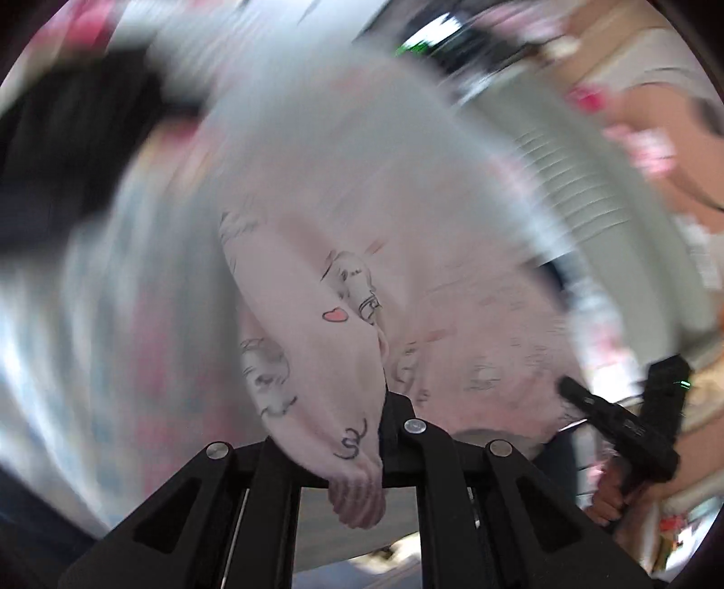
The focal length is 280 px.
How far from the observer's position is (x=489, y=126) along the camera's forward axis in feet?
3.27

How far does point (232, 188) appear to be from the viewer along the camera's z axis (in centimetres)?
23.1

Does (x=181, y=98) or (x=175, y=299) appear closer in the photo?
(x=175, y=299)

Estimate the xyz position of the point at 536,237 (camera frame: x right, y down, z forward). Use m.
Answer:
(0.465, -0.160, 0.595)

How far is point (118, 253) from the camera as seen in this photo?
14.3cm

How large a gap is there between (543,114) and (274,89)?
1164 mm

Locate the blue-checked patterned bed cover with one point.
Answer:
(113, 272)

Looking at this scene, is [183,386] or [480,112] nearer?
[183,386]

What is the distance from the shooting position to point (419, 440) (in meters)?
0.07

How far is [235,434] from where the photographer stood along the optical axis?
0.14 m

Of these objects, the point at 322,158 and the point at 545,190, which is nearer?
the point at 322,158

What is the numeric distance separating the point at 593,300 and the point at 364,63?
0.99 m

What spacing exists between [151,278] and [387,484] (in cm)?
18.4

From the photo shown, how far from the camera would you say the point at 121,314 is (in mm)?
129

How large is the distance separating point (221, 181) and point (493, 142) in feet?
3.13

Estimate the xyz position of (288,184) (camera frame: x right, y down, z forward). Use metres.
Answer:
(-0.070, -0.122, 0.271)

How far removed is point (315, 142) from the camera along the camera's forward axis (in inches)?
13.31

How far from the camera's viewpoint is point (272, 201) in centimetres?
24.6
